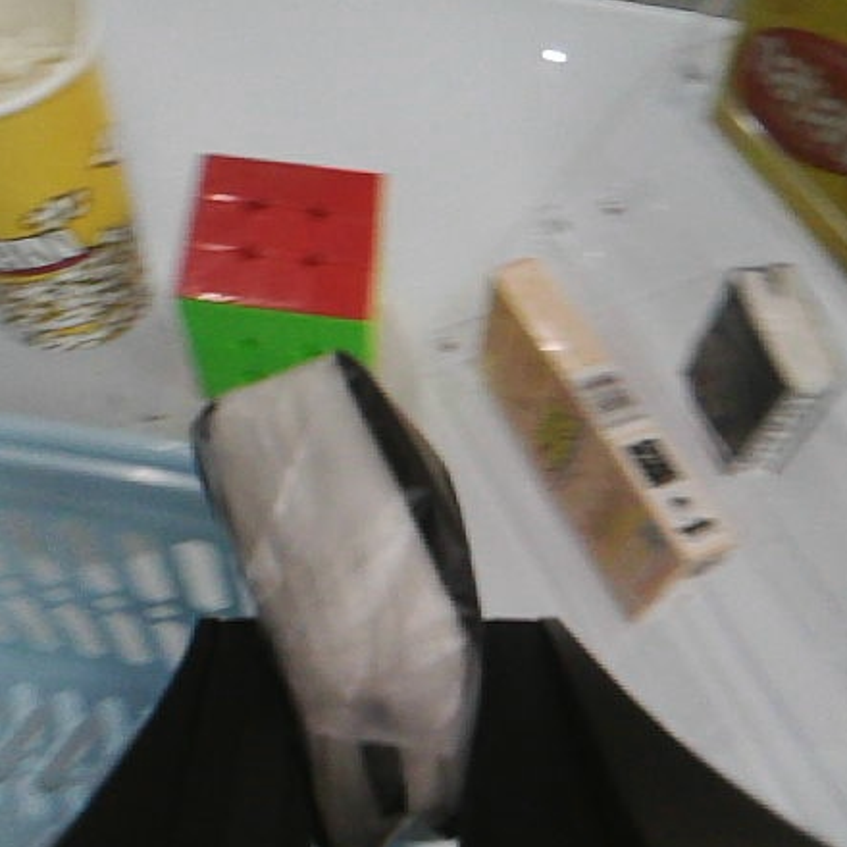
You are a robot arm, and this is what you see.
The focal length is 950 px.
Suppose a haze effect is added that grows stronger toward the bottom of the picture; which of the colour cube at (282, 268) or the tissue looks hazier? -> The tissue
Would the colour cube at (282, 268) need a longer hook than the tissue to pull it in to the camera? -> Yes
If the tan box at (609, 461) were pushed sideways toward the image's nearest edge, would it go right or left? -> Right
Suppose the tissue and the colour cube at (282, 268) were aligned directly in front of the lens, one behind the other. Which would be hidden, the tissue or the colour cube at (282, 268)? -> The colour cube
